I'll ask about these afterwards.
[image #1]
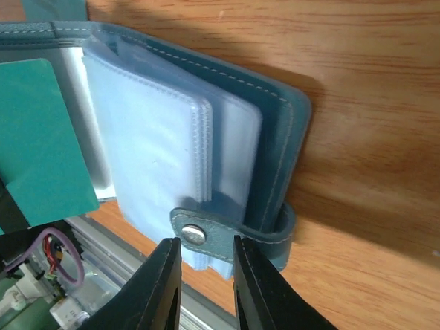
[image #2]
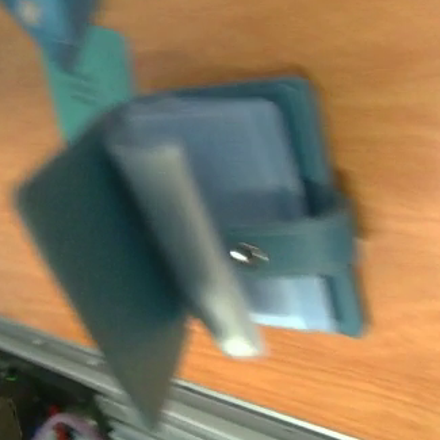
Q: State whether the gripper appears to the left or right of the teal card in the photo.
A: Right
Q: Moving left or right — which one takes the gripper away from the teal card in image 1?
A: Right
